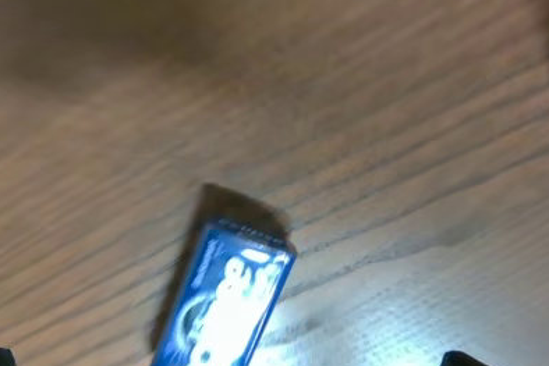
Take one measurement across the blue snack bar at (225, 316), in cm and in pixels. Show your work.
Actual size ≈ 3.7 cm
Endpoints: (177, 297), (261, 331)
Size in pixels = √((261 - 177)² + (331 - 297)²) = 91 px
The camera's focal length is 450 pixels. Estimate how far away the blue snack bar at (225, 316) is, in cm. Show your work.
Distance from the camera = focal length × actual size / size in pixels = 450 × 3.7 / 91 = 18.3 cm
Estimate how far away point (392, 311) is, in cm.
20.9
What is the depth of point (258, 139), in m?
0.193
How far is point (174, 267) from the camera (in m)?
0.206
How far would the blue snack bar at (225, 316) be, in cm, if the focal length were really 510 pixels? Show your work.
Distance from the camera = focal length × actual size / size in pixels = 510 × 3.7 / 91 = 20.7 cm
